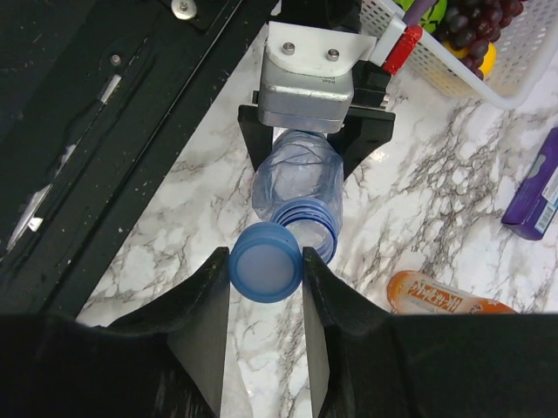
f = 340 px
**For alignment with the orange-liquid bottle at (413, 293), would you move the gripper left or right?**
Right.

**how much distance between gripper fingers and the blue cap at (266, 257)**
0.4 in.

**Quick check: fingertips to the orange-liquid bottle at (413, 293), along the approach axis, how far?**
4.7 in.

